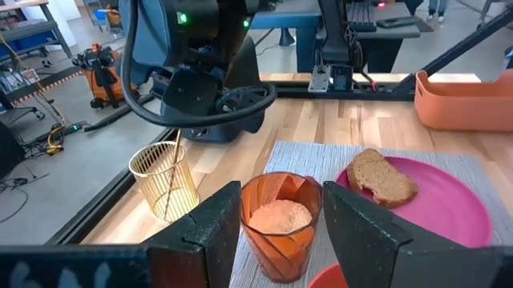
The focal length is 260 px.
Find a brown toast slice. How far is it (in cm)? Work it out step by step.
Location: (373, 175)
Edge pixels: (353, 160), (405, 203)
Span in the image = √((405 − 353)² + (203 − 160)²) = 67 px
Real span ≈ 9.7 cm
Depth = focal length × real span / span in the image = 260 × 9.7 / 67 = 37.6 cm
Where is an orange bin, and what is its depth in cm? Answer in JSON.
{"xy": [457, 106], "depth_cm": 48.0}
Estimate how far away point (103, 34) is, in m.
4.365
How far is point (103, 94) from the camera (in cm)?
273.7
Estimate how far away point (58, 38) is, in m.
3.666
